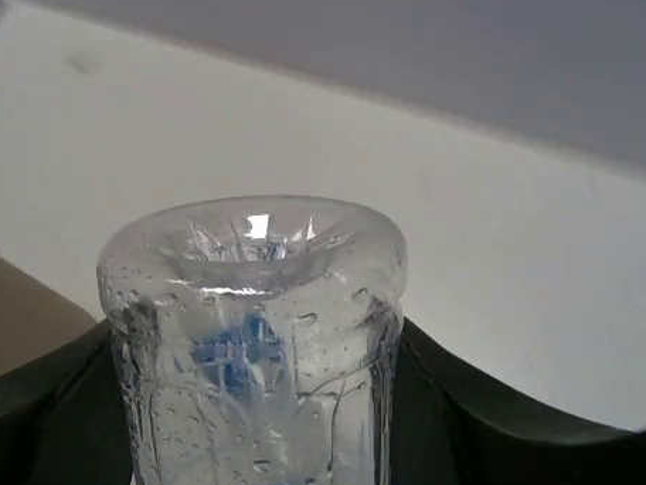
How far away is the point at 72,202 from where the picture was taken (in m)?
0.521

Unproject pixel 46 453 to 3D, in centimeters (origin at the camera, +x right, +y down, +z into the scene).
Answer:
(-3.9, 3.0, 7.5)

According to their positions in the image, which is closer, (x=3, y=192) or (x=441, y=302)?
(x=441, y=302)

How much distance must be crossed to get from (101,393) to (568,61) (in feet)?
1.275

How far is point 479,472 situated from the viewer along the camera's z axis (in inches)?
2.44

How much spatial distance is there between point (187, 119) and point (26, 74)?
21.1 cm

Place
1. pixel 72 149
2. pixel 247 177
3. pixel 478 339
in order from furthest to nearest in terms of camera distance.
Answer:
pixel 72 149
pixel 247 177
pixel 478 339

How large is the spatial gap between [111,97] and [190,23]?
0.385 feet

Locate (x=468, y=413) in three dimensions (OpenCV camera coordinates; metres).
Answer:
(0.020, 0.023, 0.077)

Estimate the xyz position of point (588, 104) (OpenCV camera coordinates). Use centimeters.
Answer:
(19.3, -10.0, 41.5)

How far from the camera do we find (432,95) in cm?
47.8

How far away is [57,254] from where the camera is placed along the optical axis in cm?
50.2

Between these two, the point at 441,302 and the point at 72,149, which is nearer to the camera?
the point at 441,302

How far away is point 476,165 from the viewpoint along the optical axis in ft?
1.595

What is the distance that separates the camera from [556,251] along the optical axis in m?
0.450

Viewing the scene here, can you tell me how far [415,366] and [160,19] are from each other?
20.87 inches

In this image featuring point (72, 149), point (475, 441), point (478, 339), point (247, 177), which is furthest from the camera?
point (72, 149)

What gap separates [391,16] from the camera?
1.366 feet

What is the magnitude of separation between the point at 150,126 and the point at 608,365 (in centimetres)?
45.0

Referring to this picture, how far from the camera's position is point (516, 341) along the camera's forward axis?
1.403 feet

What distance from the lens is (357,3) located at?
41.8 centimetres

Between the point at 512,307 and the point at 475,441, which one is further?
the point at 512,307

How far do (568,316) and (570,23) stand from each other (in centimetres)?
20.9
